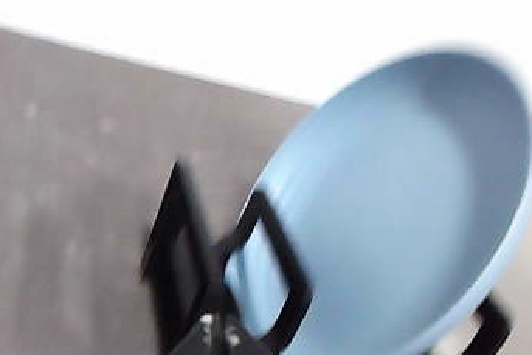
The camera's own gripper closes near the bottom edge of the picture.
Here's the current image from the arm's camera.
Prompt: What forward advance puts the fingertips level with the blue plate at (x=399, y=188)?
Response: 264mm

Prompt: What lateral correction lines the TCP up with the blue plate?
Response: right 103mm

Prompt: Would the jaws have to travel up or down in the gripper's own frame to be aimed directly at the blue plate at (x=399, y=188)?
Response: down

